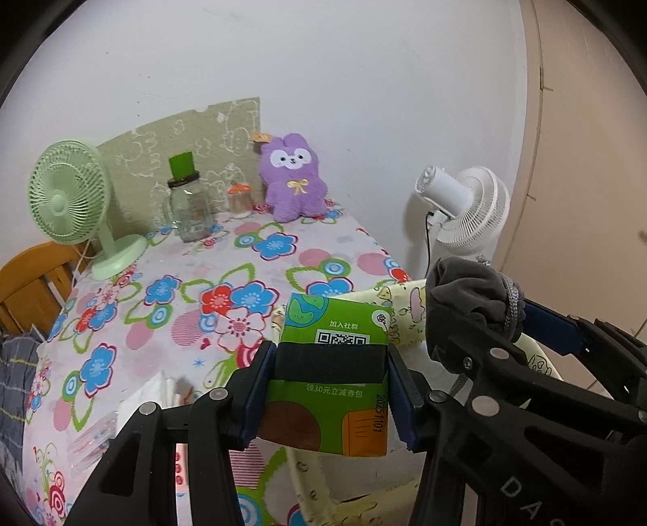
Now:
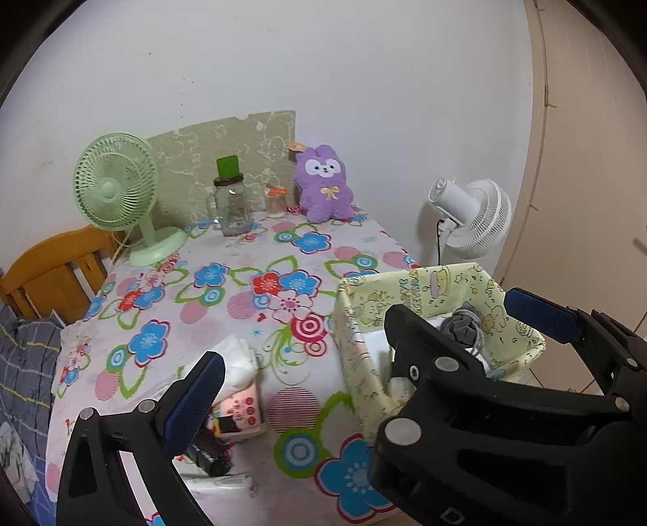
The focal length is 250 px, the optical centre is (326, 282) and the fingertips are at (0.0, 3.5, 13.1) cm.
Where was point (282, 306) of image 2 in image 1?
[230, 329]
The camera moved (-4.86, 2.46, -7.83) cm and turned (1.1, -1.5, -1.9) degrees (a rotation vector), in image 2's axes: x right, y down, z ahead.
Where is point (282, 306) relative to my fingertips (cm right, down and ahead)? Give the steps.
Same point in image 1: (230, 329)
Lens distortion: too large to triangulate
Depth by eye ≈ 37.4 cm
Right of the camera = (x - centre x) × depth / focal length = (282 - 326) × 37.4 / 250 = -6.6 cm
Down from the camera = (y - centre y) × depth / focal length = (306 - 282) × 37.4 / 250 = 3.6 cm
Offset = (right, down, depth) - fingertips = (-6.6, 3.6, 37.4) - (0.0, 3.5, 13.1) = (-6.6, 0.1, 24.3) cm
Would closing now pinch that exact spot? no
